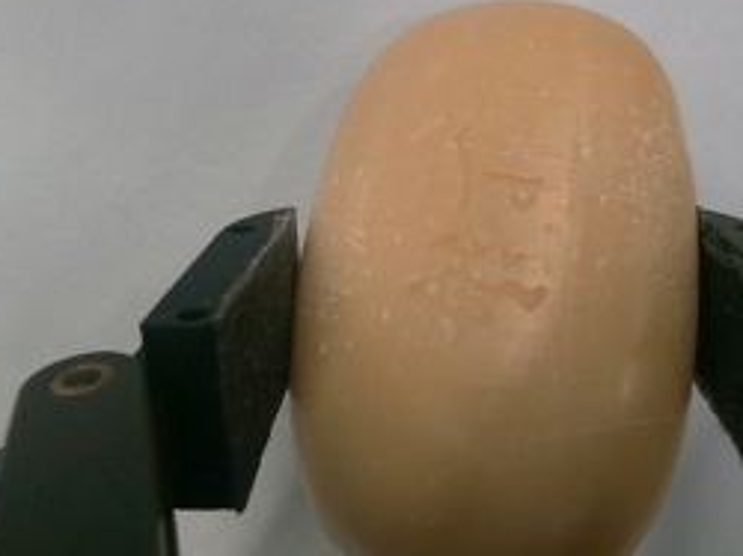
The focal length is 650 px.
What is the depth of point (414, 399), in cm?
8.0
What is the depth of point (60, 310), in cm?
12.6
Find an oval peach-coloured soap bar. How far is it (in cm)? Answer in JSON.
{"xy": [494, 340], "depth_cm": 8.0}
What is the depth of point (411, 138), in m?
0.090
